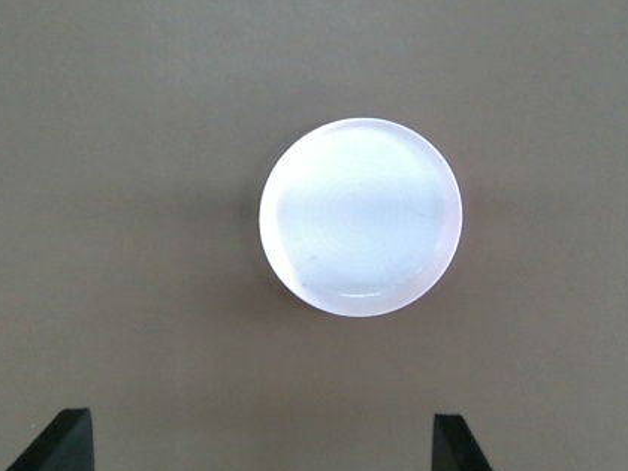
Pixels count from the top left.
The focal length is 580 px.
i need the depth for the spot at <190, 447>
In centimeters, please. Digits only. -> 59.7
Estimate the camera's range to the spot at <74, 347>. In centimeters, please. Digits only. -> 56.9
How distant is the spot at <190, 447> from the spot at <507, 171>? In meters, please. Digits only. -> 0.418
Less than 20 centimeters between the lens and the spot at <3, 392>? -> nope
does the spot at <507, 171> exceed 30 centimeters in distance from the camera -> yep
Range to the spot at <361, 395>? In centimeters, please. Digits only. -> 58.9
